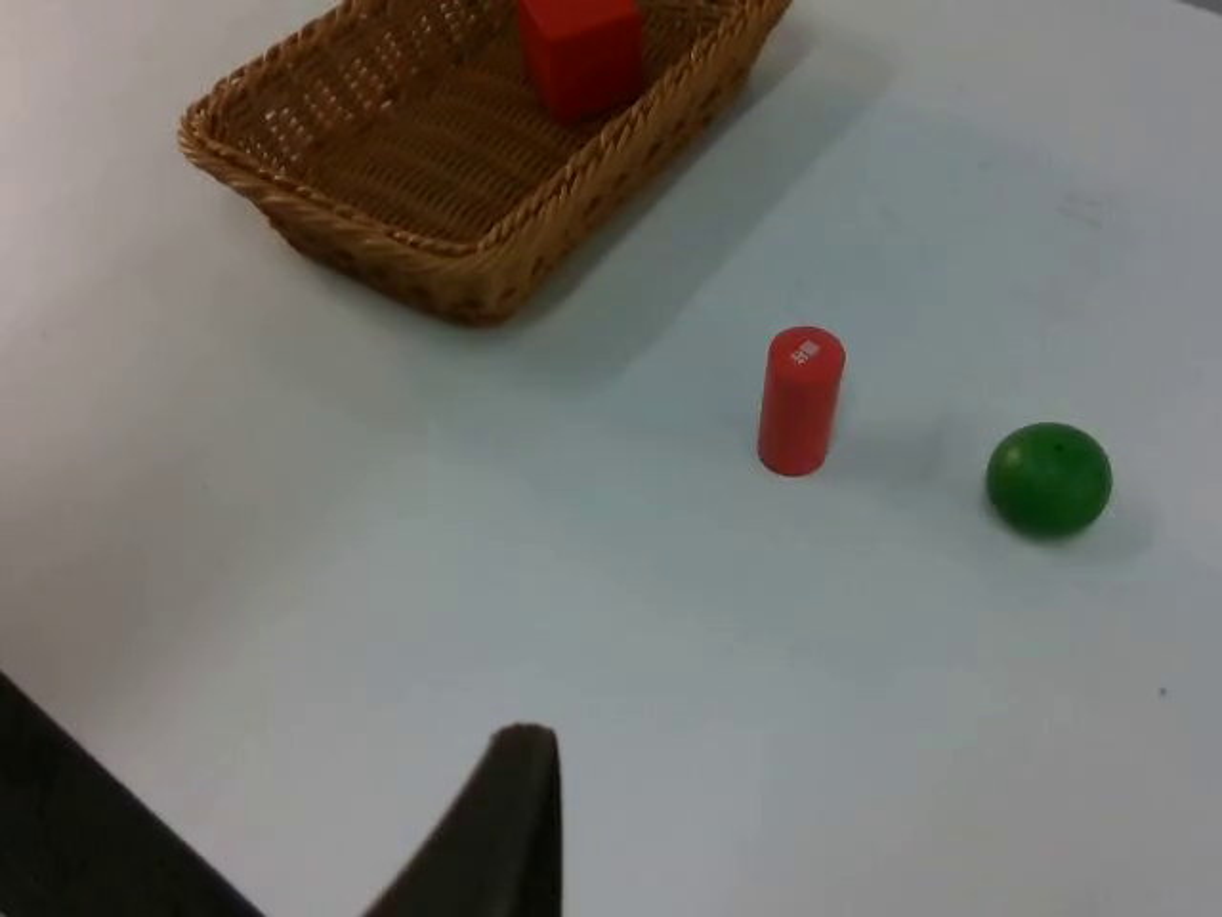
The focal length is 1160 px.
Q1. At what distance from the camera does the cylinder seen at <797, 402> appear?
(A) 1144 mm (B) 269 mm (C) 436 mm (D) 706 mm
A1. C

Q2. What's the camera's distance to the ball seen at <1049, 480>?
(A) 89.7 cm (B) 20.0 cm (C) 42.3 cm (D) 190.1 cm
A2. C

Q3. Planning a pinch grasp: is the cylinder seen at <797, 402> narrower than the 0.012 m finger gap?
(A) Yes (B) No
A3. B

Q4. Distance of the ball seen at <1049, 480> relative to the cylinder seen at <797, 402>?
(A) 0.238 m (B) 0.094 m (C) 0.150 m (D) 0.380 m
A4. B

